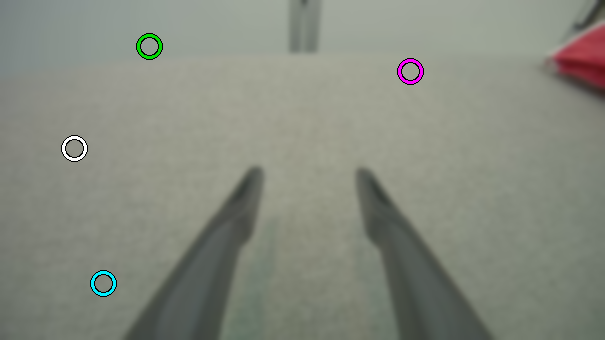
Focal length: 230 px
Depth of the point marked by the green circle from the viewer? Roughly 556mm.
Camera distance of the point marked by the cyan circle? Roughly 103mm.
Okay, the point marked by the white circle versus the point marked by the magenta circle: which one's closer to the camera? The point marked by the white circle.
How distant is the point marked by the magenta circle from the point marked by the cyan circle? Roughly 340mm.
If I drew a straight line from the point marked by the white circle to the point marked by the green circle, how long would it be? Roughly 525mm.
